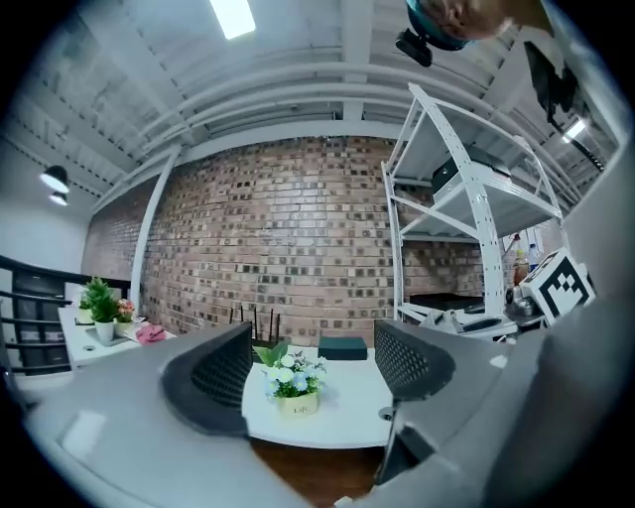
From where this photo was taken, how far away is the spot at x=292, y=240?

Around 93.5 cm

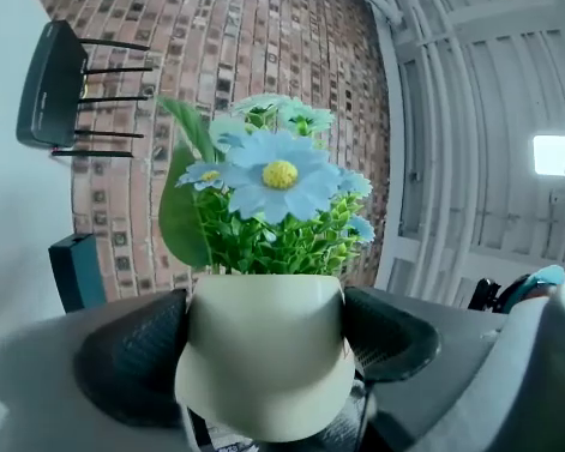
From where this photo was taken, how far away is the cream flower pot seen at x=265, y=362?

Around 6.1 cm

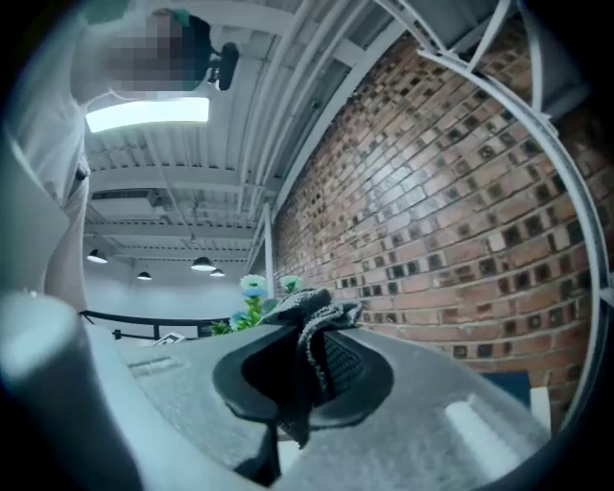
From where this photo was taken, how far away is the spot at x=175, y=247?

Around 336.7 cm

